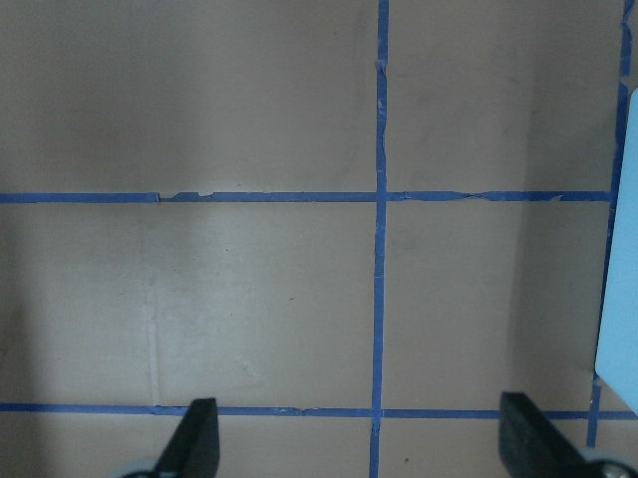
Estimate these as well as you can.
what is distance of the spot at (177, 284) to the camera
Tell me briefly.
The distance from the camera to the spot at (177, 284) is 50 cm.
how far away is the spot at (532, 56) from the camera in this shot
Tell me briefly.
The z-distance from the camera to the spot at (532, 56) is 45 cm.
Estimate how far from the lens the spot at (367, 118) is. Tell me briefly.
The camera sees the spot at (367, 118) at a depth of 47 cm.
